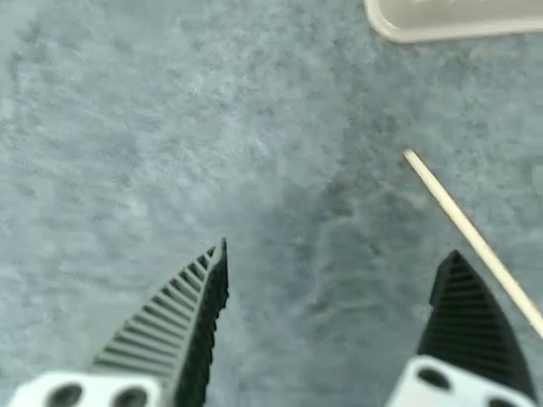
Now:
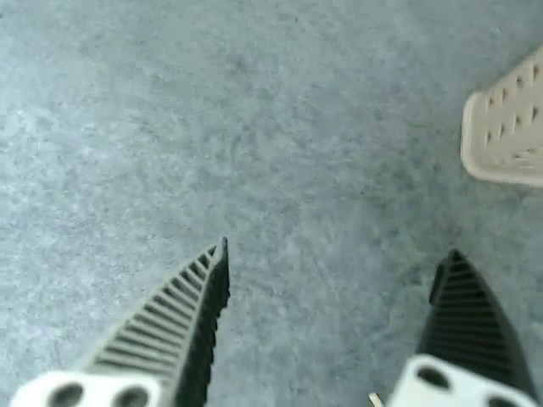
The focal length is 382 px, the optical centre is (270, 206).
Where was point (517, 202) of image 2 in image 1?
[462, 62]
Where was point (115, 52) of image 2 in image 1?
out of view
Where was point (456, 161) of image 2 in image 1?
[362, 24]
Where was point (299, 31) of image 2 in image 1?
out of view
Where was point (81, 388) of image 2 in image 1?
on the gripper
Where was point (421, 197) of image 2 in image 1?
[324, 88]
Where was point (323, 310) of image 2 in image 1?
hidden
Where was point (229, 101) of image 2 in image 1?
out of view
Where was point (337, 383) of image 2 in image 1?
out of view
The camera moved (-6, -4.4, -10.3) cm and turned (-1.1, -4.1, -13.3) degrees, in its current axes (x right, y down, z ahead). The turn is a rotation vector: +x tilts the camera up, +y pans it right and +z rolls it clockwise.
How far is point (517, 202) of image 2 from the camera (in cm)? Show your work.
Same point in image 1: (462, 62)
Lens distortion: small
Without the rotation = (462, 62) rotated by (1.1, 4.1, 13.3) degrees = (530, 101)
Parallax in y = 101 − 202 = -101 px
Pixels from centre = 101 − 206 = -105 px
Depth = (focal length × move down − pixels from centre × move ahead) ÷ parallax = (382 × (-4.4) − (-105) × (-10.3)) ÷ (-101) = (-1680.8 − 1081.5) ÷ (-101) = -2762.3 ÷ (-101) = 27.3 cm
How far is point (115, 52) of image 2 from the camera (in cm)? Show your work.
Same point in image 1: out of view, so can't triangulate
Estimated depth ≈ 30.2 cm
